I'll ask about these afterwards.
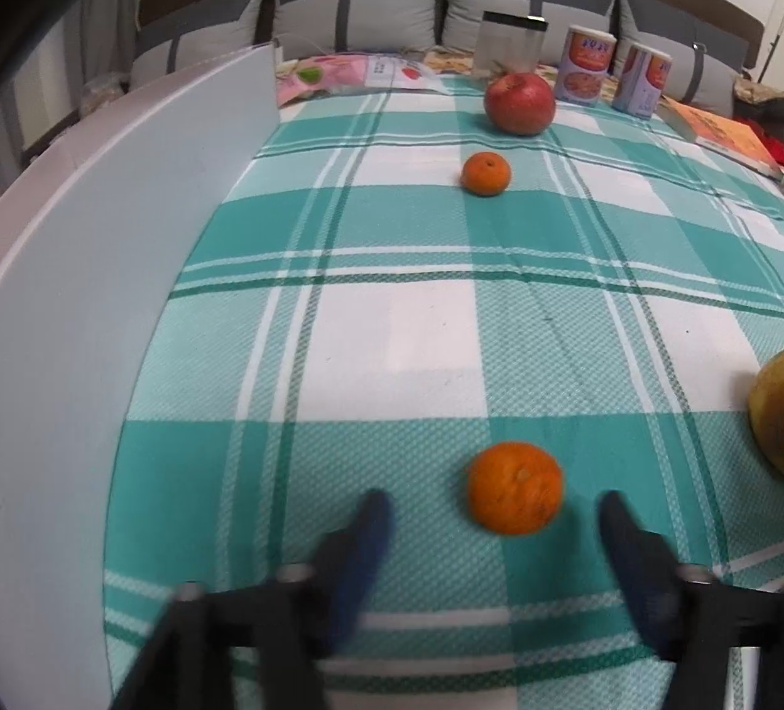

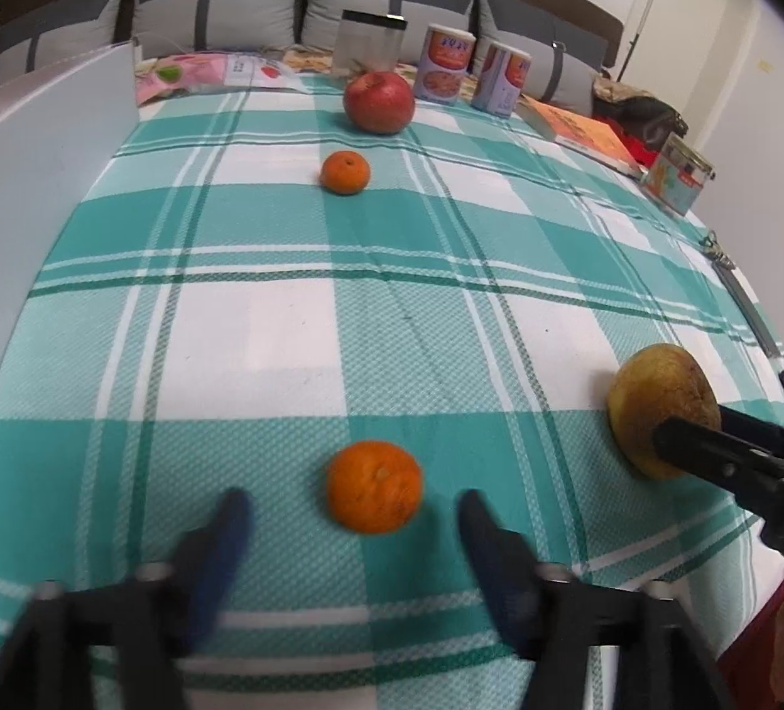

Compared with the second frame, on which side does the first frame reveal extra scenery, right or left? left
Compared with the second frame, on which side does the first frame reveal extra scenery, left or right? left
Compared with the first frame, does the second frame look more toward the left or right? right
